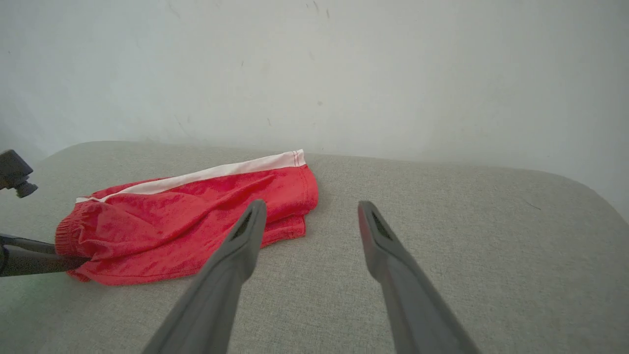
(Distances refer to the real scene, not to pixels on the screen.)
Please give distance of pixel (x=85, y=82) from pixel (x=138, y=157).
39.5 cm
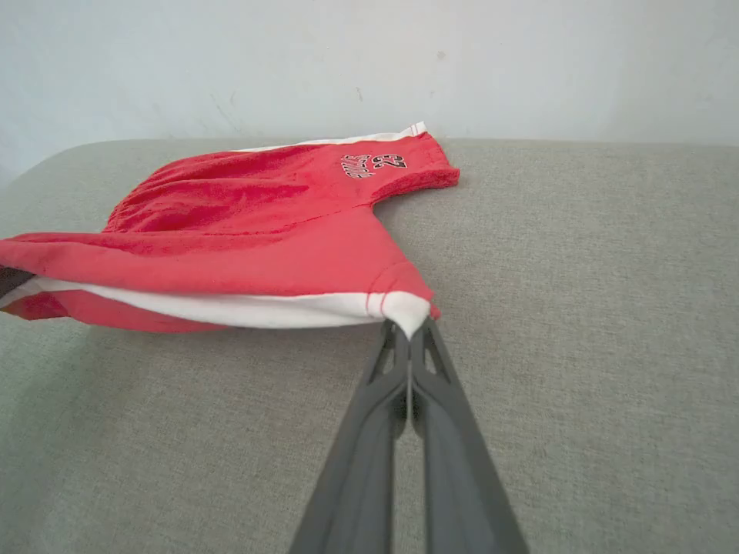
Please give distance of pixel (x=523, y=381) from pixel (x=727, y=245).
19.2 cm
